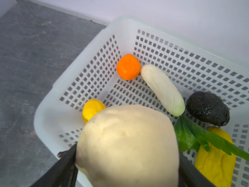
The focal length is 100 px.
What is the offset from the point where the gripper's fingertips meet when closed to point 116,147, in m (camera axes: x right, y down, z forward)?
(-0.001, -0.019, -0.037)

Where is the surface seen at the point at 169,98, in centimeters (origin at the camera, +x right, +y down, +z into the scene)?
(9.0, 1.0, 21.5)

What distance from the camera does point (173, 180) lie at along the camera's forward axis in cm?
6.3

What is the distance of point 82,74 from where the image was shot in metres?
0.20

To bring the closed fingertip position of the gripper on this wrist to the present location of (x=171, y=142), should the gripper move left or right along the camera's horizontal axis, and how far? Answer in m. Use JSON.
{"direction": "right", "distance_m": 0.032}

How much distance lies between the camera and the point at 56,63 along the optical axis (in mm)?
313

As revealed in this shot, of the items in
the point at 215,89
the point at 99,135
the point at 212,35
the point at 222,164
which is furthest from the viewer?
the point at 212,35

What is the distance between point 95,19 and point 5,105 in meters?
0.37

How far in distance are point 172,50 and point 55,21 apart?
0.42 metres

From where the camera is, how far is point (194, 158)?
0.22 meters

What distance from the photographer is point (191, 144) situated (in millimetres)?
219

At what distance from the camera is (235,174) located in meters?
0.18

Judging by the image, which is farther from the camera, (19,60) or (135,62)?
(19,60)

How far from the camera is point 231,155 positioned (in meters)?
0.18

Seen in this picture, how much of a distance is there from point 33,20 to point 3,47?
136 millimetres

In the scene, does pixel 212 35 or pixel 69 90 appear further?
pixel 212 35

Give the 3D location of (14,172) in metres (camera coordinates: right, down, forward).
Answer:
(-0.237, 0.159, 0.227)

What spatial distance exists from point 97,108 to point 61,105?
0.06m

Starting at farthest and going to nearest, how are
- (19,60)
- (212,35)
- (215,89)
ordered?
(19,60) > (212,35) > (215,89)

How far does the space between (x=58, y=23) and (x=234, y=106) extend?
55.8 centimetres

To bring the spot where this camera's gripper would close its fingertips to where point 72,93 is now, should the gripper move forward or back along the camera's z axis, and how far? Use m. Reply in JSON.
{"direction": "forward", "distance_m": 0.098}

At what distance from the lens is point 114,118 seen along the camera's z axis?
0.229 feet

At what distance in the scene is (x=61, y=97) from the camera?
17.7cm

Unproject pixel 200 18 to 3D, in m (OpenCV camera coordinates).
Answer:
(0.189, -0.174, 0.259)

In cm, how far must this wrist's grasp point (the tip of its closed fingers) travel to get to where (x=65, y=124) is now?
13.7

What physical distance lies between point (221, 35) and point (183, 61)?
0.16 meters
